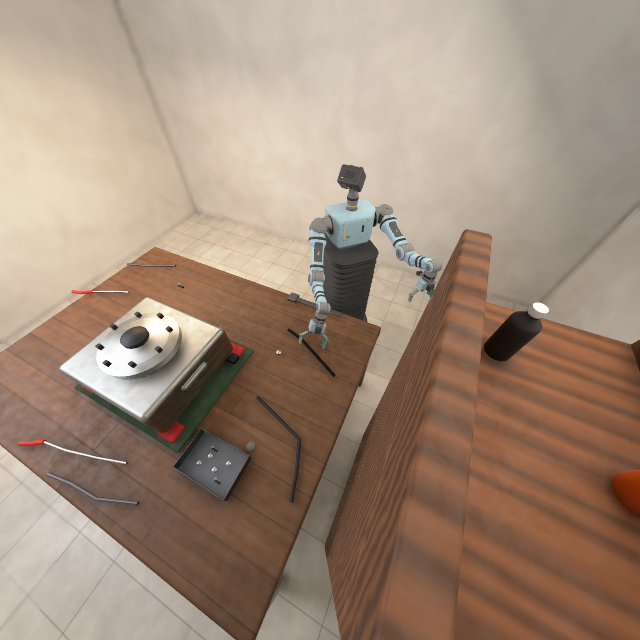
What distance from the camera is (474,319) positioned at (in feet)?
1.328

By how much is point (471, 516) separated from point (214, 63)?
3.526 m

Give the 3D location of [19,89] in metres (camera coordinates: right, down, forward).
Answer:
(-2.385, -1.829, 2.022)

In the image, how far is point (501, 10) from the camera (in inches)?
58.74

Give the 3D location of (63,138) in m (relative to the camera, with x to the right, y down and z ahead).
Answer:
(-2.353, -1.665, 2.337)

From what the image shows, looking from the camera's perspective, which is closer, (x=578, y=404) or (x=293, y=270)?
(x=578, y=404)

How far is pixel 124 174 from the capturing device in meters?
2.871

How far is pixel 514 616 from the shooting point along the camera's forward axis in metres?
0.329

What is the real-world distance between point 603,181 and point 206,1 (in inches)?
131.45

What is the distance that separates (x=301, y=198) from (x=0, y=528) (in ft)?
11.538

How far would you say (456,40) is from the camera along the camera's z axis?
1643 mm

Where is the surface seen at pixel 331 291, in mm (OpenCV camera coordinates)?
(80, -199, 1781)

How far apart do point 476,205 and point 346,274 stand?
61.08 inches

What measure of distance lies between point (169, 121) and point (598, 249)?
4497 millimetres

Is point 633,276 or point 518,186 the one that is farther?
point 518,186

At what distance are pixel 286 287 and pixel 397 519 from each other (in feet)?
8.988

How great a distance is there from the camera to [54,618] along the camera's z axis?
1.347 m

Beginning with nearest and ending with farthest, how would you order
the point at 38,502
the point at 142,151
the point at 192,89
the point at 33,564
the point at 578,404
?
the point at 578,404 < the point at 33,564 < the point at 38,502 < the point at 192,89 < the point at 142,151

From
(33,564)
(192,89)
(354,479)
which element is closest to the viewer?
(354,479)

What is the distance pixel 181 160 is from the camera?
3.344 m

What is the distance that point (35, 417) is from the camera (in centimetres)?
121.2

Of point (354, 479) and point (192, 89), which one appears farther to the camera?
point (192, 89)

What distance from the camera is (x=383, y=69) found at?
1889 mm
